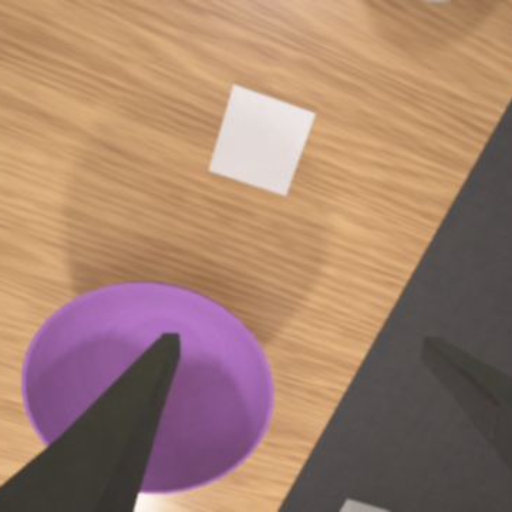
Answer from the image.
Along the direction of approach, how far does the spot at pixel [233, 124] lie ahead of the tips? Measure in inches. 5.8 inches
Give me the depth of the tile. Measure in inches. 9.7 inches
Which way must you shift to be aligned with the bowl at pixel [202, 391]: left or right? Left
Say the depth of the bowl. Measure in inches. 11.9 inches
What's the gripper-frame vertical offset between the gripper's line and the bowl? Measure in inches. 5.0 inches down
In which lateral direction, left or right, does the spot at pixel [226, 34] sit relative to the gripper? Left
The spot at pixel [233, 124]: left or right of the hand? Left
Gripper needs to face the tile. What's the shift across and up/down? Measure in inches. 0.3 inches left / 3.1 inches up
